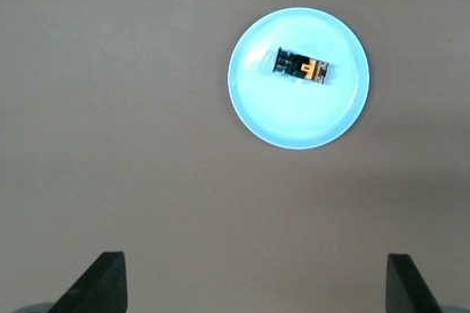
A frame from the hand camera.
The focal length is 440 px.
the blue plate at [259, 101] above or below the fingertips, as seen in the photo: above
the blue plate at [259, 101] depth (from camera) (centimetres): 60.2
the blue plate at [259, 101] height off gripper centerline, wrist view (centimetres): 3.7 up
